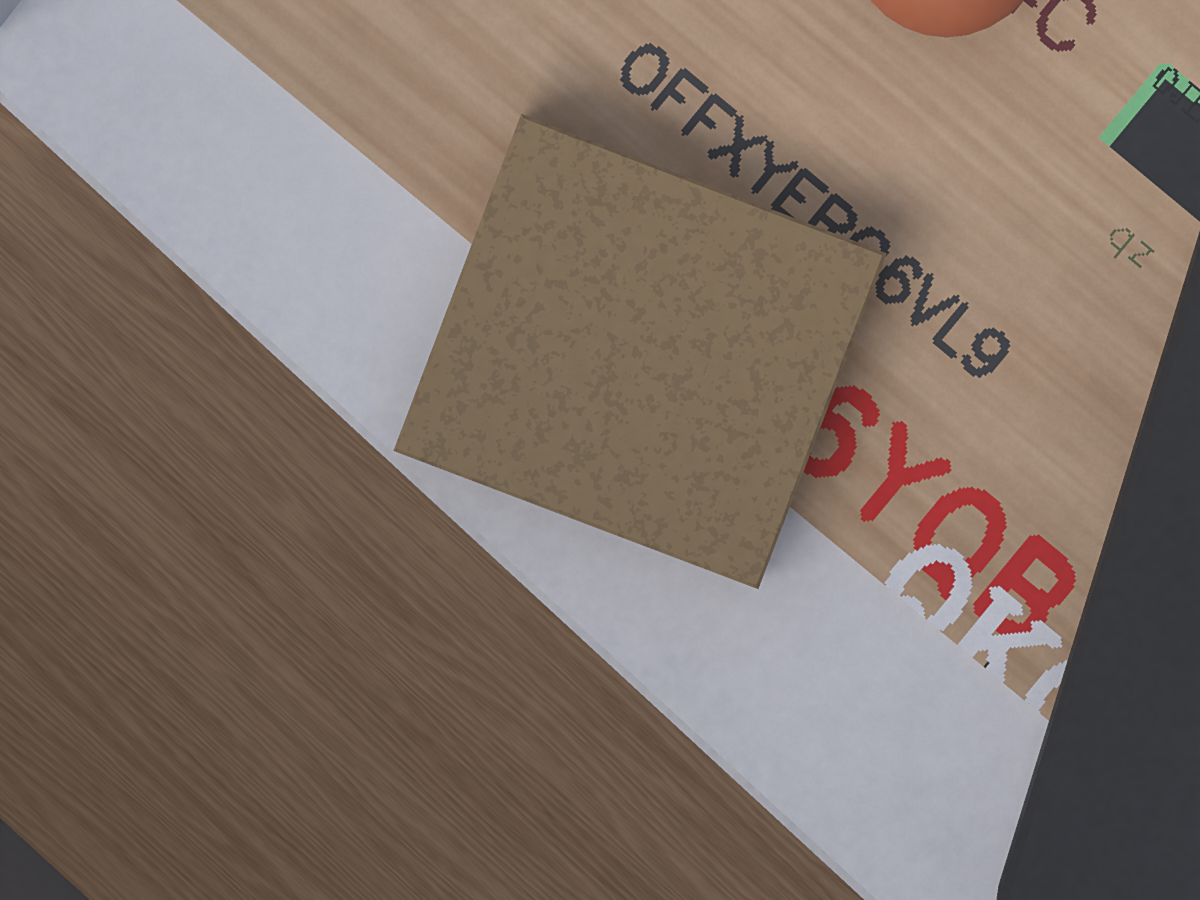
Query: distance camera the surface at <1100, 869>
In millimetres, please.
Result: About 1031mm
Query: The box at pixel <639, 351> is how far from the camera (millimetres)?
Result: About 1010mm
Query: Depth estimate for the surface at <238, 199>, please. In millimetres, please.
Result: About 1033mm
